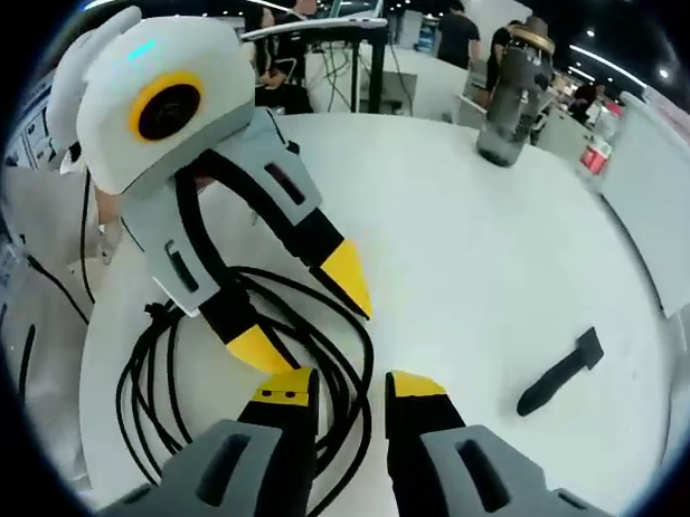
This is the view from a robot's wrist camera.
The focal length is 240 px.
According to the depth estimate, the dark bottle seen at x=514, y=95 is 192 millimetres from the camera.
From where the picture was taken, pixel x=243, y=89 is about 65 millimetres away.
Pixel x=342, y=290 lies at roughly 124 millimetres from the camera.
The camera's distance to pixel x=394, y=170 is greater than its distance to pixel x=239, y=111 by 171 millimetres.
